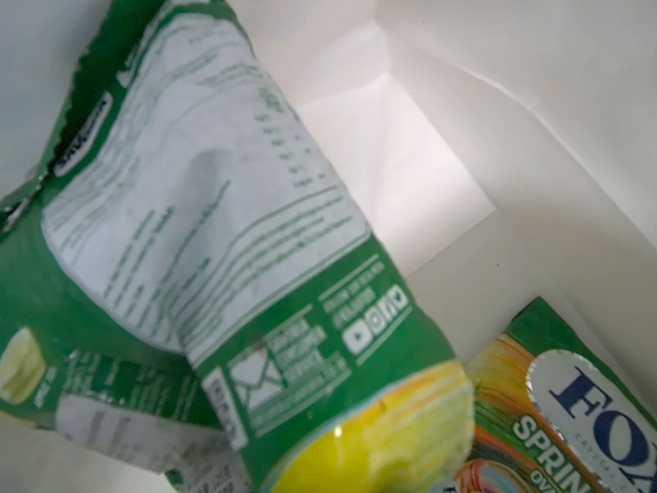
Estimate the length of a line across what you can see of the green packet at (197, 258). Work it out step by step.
Physical size ≈ 10.3 cm
Edges: (45, 149), (468, 452)
Size in the image = √((468 - 45)² + (452 - 149)²) = 520 px
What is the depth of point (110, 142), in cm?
7.4
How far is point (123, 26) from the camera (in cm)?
7.5
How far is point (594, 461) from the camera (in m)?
0.170
